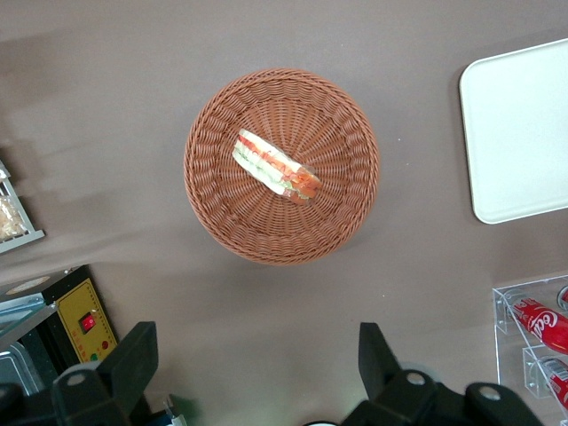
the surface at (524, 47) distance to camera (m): 0.53
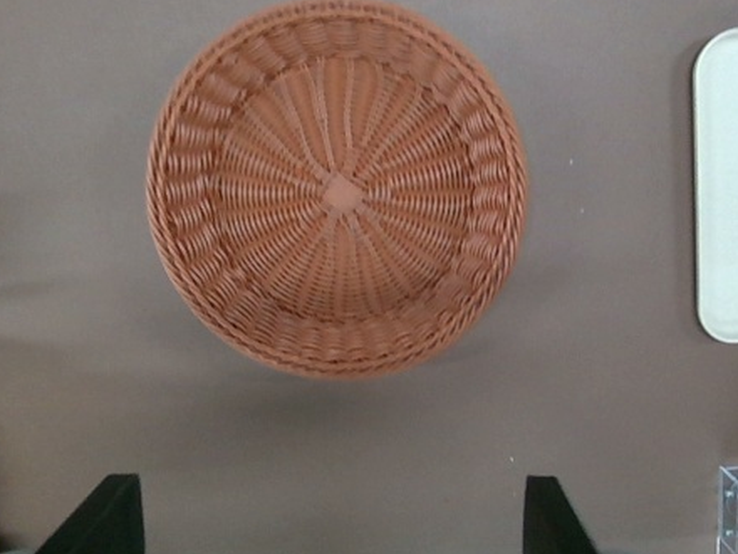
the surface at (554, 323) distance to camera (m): 0.57
